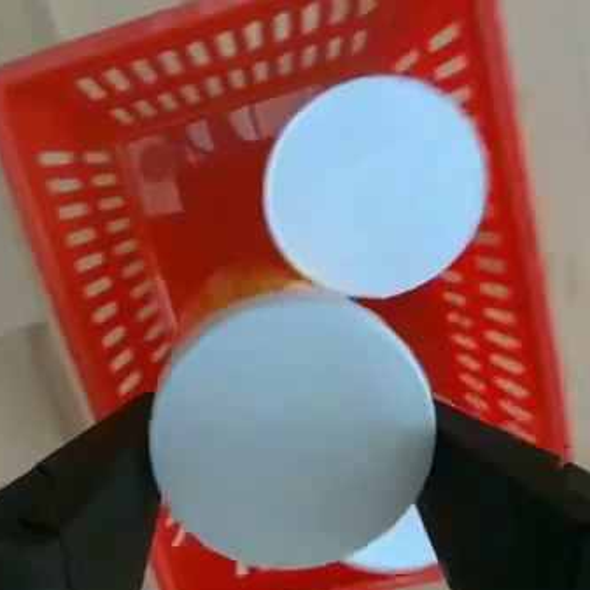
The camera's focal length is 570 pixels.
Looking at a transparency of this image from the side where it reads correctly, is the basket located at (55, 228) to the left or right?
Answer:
Left.
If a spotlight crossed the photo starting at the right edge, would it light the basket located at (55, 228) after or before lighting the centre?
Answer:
After.
